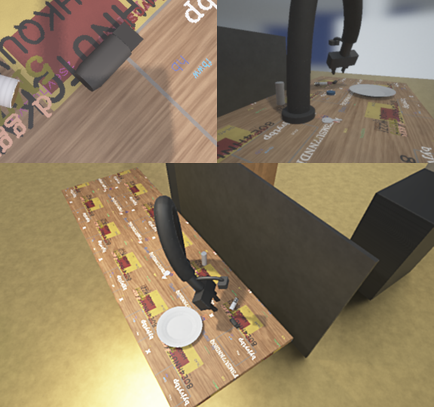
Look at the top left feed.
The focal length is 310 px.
Question: What's the range from the camera to the plug located at x=107, y=57? Use a full sentence.
Answer: Seen from the camera, the plug located at x=107, y=57 lies at a depth of 19.8 cm.

Question: Depth of the spot at pixel x=25, y=48 from the viewer? Use a full sentence.
Answer: The distance between the lens and the spot at pixel x=25, y=48 is 20.3 cm.

Question: Depth estimate for the spot at pixel x=77, y=128, please. Use a full sentence.
Answer: The distance from the camera to the spot at pixel x=77, y=128 comes out to 20.0 cm.

Question: i need the depth for the spot at pixel x=64, y=98
Use a full sentence.
Answer: The image puts the spot at pixel x=64, y=98 at a depth of 20.2 cm.

